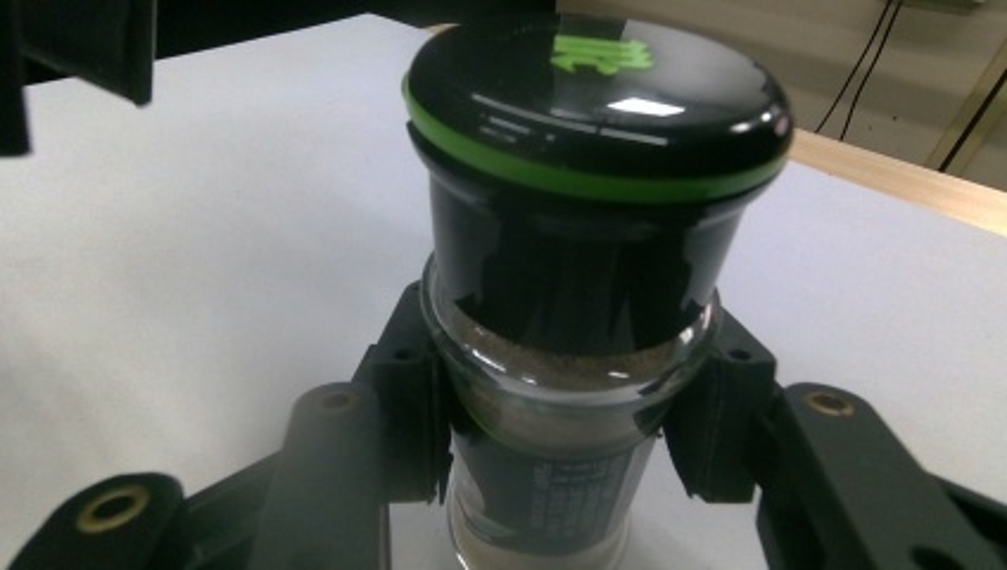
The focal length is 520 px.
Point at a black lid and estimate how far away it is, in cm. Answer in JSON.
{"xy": [592, 108], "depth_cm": 4.0}
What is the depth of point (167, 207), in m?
0.22
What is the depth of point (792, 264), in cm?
20.4
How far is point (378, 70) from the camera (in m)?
0.35
